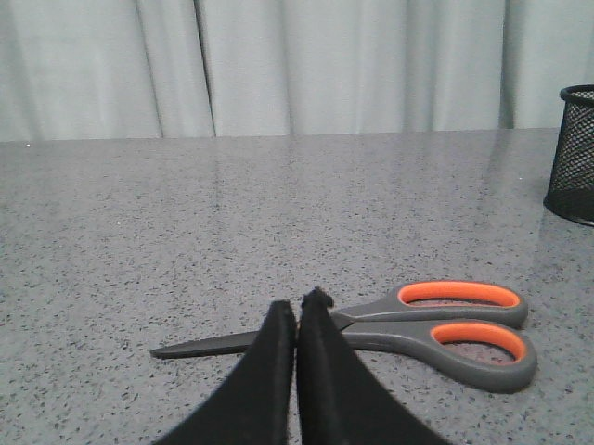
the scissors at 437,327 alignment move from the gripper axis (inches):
right: 2.9, then down: 2.8
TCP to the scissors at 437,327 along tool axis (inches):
4.0
